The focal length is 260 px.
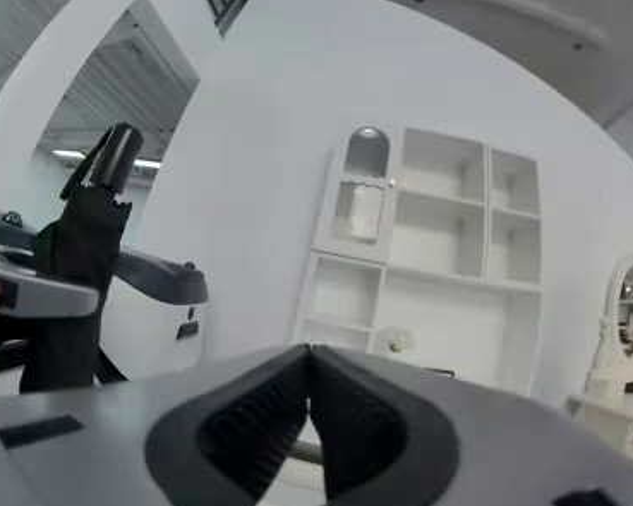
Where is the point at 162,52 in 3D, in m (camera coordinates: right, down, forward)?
(-1.055, -1.321, 1.262)

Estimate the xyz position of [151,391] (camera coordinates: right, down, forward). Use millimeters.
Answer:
(-50, 44, 68)

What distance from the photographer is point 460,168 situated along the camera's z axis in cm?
121.5

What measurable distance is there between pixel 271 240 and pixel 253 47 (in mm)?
1468

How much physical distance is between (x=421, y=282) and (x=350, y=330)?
1.287 ft

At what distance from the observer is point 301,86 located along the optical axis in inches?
53.70

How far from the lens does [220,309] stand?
121.9cm

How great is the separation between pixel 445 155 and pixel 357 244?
0.692 m

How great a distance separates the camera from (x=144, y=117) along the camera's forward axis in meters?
2.414

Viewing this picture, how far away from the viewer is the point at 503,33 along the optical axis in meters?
2.840

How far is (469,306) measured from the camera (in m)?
1.125

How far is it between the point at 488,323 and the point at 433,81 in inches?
55.70

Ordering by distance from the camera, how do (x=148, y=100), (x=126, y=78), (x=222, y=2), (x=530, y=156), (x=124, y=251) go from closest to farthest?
1. (x=124, y=251)
2. (x=530, y=156)
3. (x=222, y=2)
4. (x=126, y=78)
5. (x=148, y=100)

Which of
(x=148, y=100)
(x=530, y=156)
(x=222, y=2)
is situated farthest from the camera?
(x=148, y=100)

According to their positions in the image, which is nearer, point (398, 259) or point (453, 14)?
point (398, 259)

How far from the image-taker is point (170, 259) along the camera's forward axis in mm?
1286

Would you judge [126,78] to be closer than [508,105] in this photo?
No

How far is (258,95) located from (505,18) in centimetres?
493.6

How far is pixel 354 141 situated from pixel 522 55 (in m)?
4.700

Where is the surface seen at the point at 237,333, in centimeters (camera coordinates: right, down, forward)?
(-37.2, 38.9, 119.4)

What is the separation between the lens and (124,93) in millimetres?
2005

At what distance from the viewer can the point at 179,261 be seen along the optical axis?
1277 mm

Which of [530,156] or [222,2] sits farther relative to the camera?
[222,2]
